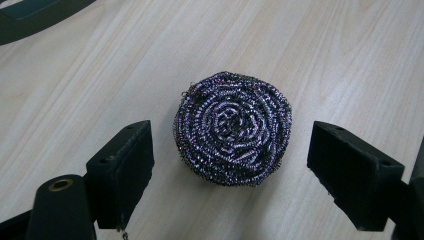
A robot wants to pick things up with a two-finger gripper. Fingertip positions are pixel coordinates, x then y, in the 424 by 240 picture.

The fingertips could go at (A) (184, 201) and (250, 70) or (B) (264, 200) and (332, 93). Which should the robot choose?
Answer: A

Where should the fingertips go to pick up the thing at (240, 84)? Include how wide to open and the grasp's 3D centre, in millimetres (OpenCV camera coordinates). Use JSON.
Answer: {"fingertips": [[168, 98], [286, 171]], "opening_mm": 80, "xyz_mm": [8, 8, 126]}

